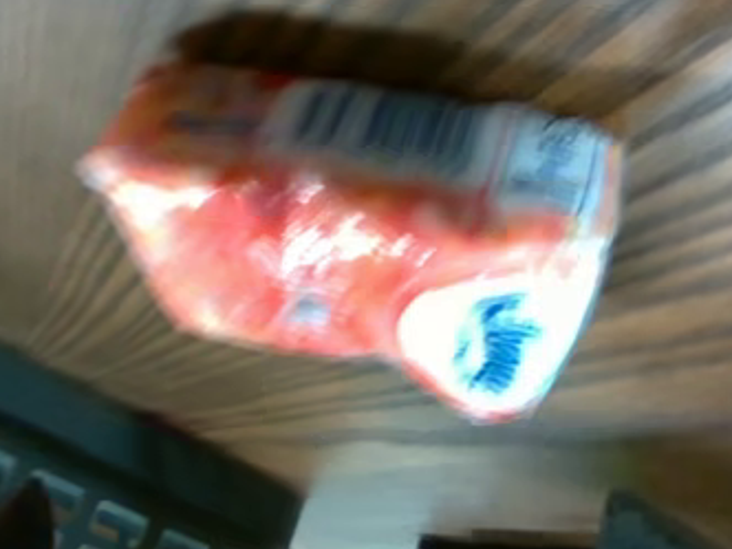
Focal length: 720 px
Give me the difference in range between the spot at pixel (179,331) and the spot at pixel (461,208), the first being farther. I need it in mm.
147 millimetres

i need the depth for the spot at pixel (76,104)
I need it in mm.
142 millimetres

What's the z-distance of the spot at pixel (622,155) from the camera, in mm?
105 millimetres

Find the distance between the spot at pixel (503,259) and the camera. I need it in mm.
91 millimetres

